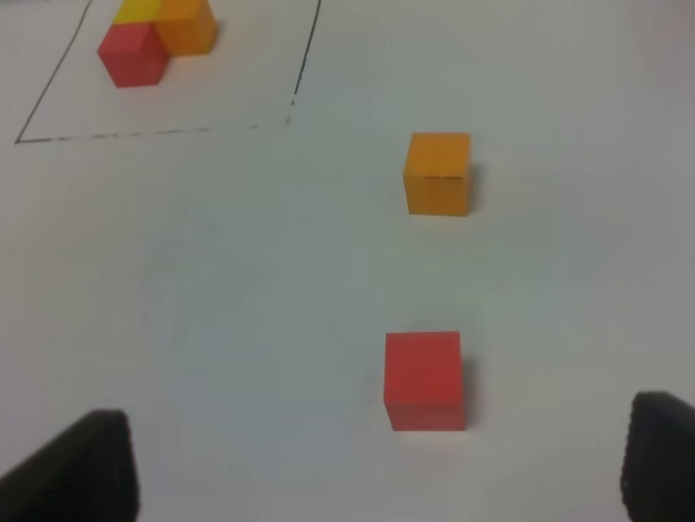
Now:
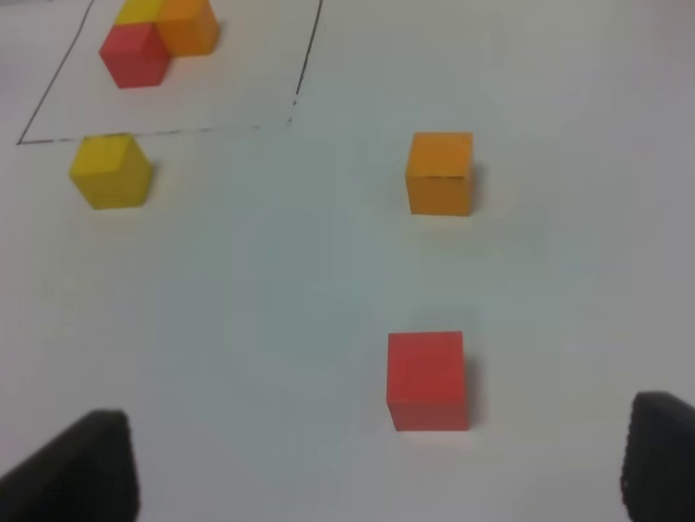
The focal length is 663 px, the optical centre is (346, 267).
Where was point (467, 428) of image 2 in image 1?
[465, 428]
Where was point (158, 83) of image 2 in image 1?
[156, 82]
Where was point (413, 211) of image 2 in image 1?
[411, 211]
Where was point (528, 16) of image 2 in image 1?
[527, 17]
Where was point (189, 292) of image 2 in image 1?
[186, 291]
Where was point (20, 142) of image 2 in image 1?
[18, 140]
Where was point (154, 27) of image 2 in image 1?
[152, 26]
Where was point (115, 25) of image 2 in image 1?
[113, 25]
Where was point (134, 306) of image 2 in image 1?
[131, 305]
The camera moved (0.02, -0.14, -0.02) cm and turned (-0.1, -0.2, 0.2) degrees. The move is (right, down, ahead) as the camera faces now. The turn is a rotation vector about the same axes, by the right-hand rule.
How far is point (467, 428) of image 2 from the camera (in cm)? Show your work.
In image 1: (465, 428)
Lens distortion: small
Corrected for the turn = (465, 428) rotated by (0.1, 0.2, -0.2) degrees = (468, 426)
Parallax in y = 426 - 428 = -2 px, too small to triangulate
Depth by eye ≈ 36.7 cm
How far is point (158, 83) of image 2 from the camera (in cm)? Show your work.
In image 1: (156, 82)
Lens distortion: small
Corrected for the turn = (156, 82) rotated by (0.1, 0.2, -0.2) degrees = (158, 82)
Parallax in y = 82 - 83 = -1 px, too small to triangulate
Depth by eye ≈ 61.8 cm
